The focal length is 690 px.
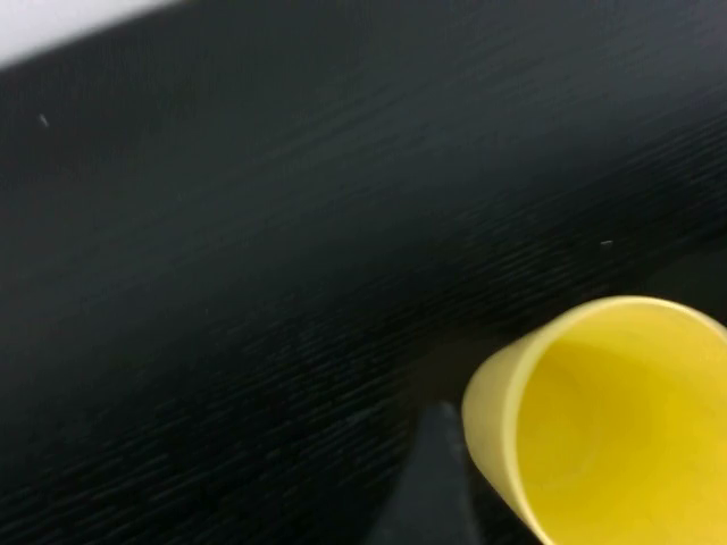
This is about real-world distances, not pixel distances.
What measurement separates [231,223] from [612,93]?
18.6cm

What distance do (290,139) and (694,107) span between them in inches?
7.51

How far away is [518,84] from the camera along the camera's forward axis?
321mm

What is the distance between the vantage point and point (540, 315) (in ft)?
0.97

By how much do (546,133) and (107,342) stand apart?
210 mm

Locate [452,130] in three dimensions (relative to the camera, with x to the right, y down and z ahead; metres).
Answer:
(0.039, -0.067, 0.312)

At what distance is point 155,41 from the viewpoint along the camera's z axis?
305 millimetres

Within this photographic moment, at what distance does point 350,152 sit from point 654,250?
0.465 ft

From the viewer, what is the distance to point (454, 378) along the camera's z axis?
285 mm

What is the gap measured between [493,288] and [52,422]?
0.18 metres

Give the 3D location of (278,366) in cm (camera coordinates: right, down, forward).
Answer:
(-3.5, 3.5, 27.8)

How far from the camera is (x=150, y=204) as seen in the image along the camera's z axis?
11.34 inches

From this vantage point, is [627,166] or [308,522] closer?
[308,522]

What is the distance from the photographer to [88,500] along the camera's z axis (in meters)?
0.26

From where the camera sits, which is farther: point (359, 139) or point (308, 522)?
point (359, 139)

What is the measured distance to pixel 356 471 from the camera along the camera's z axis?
272mm

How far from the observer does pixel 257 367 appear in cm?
27.7

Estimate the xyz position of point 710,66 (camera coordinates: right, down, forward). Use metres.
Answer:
(0.166, -0.102, 0.335)

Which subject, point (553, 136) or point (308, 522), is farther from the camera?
point (553, 136)

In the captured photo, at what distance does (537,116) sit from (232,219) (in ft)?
0.48

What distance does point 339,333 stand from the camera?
0.28 metres
